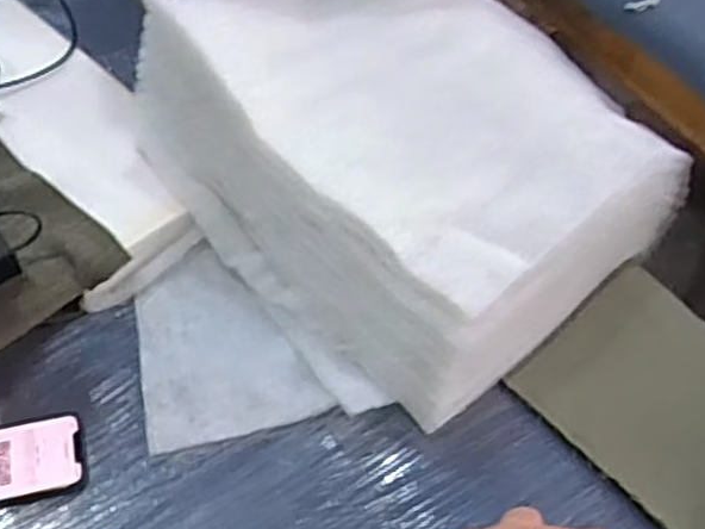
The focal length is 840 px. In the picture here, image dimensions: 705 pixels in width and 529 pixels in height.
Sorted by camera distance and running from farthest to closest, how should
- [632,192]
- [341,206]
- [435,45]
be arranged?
[435,45] > [632,192] > [341,206]

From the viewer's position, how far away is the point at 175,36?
878 millimetres

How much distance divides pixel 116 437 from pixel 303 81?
419mm

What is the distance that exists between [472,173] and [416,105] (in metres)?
0.12

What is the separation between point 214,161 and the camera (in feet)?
2.97

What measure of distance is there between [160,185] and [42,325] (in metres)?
0.20

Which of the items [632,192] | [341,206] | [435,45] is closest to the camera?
[341,206]

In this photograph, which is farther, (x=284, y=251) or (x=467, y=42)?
(x=467, y=42)

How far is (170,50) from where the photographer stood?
88.9 cm

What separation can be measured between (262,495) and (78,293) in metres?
0.29

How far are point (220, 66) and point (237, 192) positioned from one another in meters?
0.13

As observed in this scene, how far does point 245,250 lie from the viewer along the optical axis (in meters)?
0.92

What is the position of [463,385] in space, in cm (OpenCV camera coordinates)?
(10.9, 11.9, 82.1)

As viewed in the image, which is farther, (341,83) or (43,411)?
(341,83)

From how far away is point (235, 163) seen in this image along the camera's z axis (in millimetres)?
889

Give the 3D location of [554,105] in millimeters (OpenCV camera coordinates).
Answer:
(238, -188, 981)

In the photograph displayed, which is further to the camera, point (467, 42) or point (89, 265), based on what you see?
point (467, 42)

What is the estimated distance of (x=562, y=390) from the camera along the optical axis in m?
0.88

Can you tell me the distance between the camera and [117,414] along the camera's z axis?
2.750ft

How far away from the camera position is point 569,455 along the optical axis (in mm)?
846

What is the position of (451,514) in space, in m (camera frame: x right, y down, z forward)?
(0.097, 0.243, 0.817)

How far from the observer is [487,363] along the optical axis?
0.83 metres

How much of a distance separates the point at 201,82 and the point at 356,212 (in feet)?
0.73
